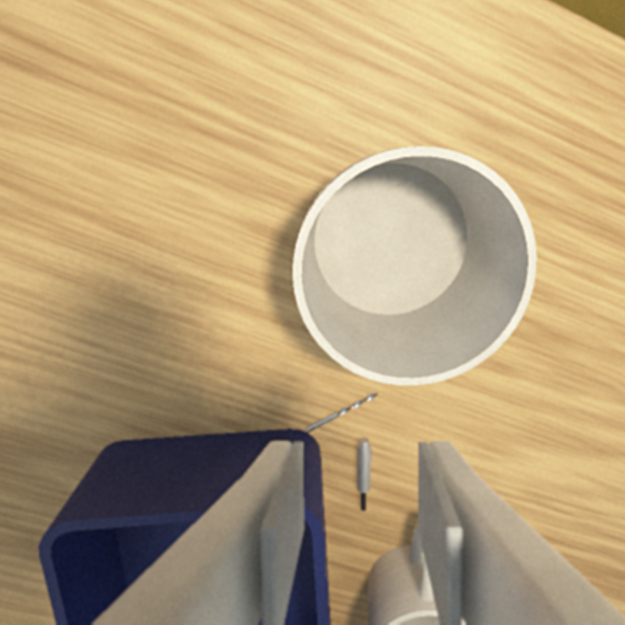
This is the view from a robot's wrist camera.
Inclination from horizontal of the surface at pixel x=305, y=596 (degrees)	0
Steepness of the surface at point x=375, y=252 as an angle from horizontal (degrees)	0
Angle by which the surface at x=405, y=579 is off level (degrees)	84
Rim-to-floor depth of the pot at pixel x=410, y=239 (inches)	3
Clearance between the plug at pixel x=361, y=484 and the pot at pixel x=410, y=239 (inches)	3
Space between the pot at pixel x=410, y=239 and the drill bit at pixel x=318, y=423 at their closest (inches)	2
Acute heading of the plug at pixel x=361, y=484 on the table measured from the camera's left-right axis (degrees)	89
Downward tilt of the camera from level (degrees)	71
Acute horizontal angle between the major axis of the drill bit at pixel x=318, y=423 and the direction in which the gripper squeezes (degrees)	28
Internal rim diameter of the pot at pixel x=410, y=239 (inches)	4
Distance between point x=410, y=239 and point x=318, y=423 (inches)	5
